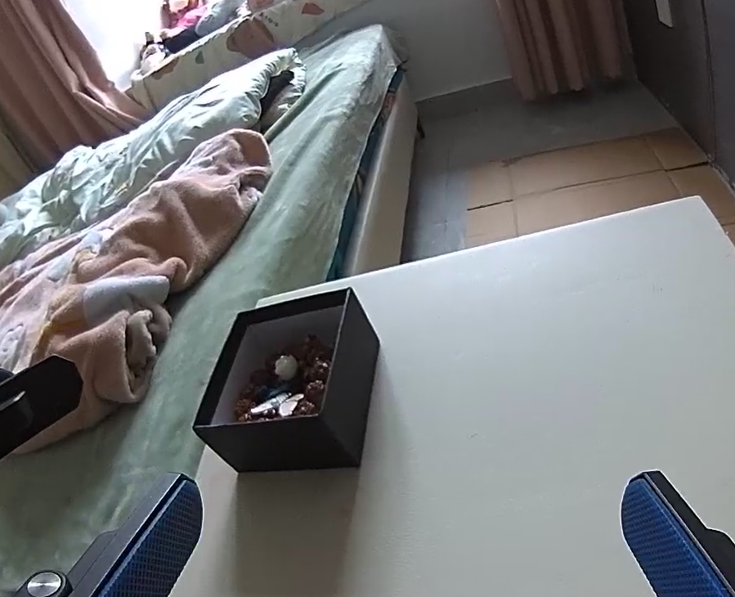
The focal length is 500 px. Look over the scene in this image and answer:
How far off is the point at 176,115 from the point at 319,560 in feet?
3.451

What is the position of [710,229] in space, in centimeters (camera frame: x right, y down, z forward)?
(27.2, -6.1, 33.4)

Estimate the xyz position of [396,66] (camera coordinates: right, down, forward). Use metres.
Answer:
(0.082, -0.737, 1.481)

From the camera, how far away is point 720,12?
2.380ft

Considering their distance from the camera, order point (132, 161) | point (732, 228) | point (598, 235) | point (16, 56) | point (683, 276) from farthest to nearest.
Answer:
point (16, 56) → point (132, 161) → point (732, 228) → point (598, 235) → point (683, 276)

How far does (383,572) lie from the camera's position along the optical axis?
256mm

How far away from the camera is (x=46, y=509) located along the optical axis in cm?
41.6

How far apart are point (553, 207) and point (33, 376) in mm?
1225

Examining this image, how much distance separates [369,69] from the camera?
119.3 cm

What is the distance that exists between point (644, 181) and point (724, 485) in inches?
44.10

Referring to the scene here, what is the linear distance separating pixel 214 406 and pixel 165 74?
1.953m

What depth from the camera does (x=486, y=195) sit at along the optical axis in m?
1.340

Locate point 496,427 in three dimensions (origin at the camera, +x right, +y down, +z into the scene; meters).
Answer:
(0.081, 0.080, 0.301)

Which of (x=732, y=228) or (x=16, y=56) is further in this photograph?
(x=16, y=56)

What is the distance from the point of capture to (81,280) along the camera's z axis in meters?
0.600

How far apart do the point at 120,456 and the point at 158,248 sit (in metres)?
0.296

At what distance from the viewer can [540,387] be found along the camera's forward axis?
0.309m

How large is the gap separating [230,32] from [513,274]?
1.775 meters

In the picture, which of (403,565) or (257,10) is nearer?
(403,565)

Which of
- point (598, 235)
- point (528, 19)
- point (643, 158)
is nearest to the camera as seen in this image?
point (598, 235)

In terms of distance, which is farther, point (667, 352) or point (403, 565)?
point (667, 352)

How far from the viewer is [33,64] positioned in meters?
1.673

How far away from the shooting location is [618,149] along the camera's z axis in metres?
1.268
